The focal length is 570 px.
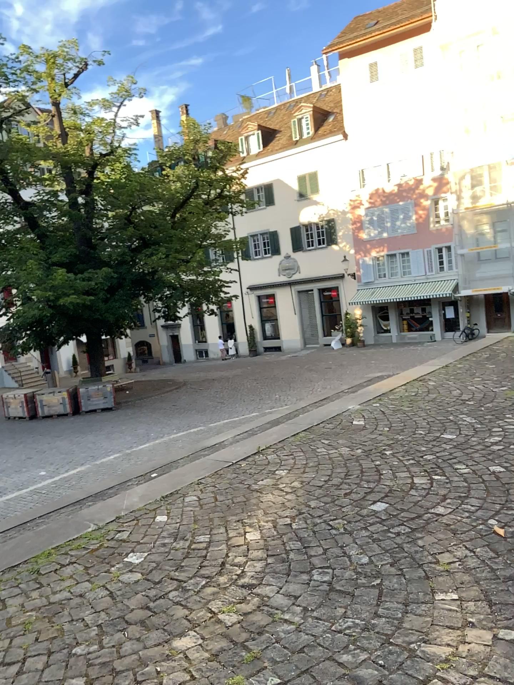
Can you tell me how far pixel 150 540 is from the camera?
3.19 metres

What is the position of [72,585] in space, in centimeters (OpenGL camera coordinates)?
(-88, -121, -276)

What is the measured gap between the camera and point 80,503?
3.70 metres

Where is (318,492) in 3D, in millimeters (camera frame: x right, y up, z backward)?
(404, -1013, -3686)

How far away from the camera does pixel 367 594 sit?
244 centimetres

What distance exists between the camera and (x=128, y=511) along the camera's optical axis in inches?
144

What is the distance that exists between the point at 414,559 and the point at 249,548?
0.83m

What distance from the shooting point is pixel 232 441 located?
16.3ft

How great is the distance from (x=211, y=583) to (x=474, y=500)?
1.60m

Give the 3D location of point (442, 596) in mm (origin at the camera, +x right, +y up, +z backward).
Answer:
(768, -1081, -2365)

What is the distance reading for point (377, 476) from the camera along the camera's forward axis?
385cm

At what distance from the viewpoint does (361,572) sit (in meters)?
2.62

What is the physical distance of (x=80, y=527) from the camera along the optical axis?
342 cm

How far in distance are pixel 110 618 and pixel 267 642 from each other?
28.3 inches

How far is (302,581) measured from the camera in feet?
8.52
